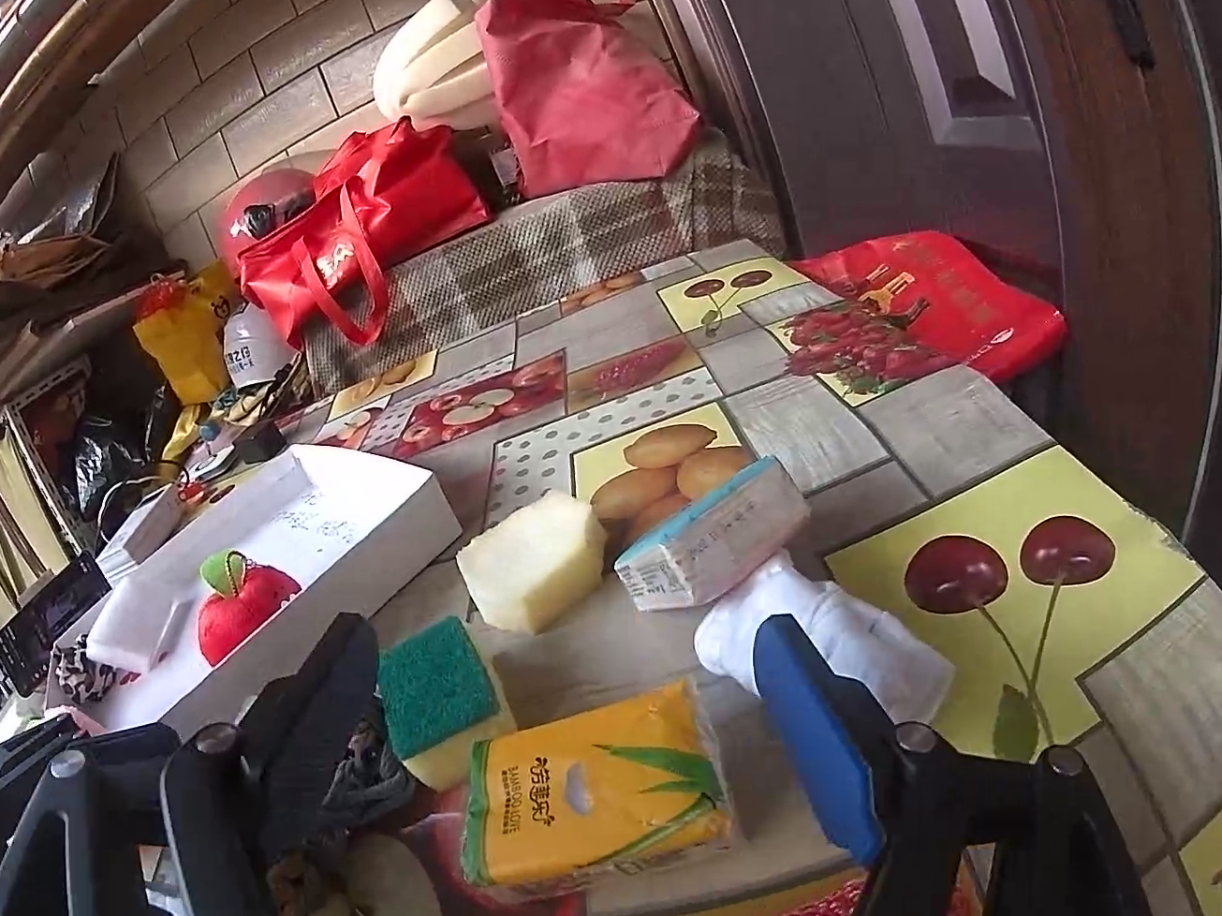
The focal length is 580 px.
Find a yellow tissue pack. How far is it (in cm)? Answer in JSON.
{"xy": [616, 788], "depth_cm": 13.2}
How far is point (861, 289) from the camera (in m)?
0.62
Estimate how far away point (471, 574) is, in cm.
25.7
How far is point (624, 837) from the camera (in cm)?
11.9
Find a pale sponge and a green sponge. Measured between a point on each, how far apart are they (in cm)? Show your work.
Pale sponge: at (537, 559), depth ≈ 24.7 cm
Green sponge: at (439, 687), depth ≈ 19.2 cm
Offset in the image plane ≈ 5.1 cm
Depth offset = 24.7 - 19.2 = 5.5 cm
Total distance = sqrt(offset in the image plane^2 + depth offset^2) = sqrt(5.1^2 + 5.5^2) = 7.5 cm
